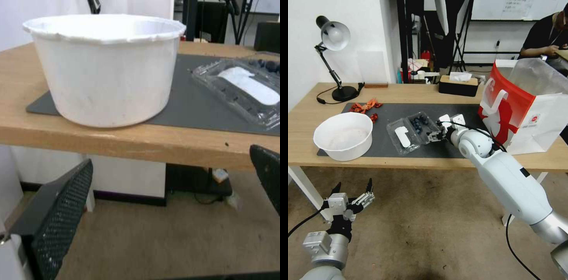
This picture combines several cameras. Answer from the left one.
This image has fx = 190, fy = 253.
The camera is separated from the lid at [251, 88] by 0.30 meters.
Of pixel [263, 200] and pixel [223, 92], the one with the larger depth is pixel [263, 200].
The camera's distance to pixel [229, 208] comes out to 1.14 meters.
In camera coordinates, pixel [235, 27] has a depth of 1.78 meters.
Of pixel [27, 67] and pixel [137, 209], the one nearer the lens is pixel [27, 67].
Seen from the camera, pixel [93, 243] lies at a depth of 1.01 meters.
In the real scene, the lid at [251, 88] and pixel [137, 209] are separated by 0.96 meters, point to point.
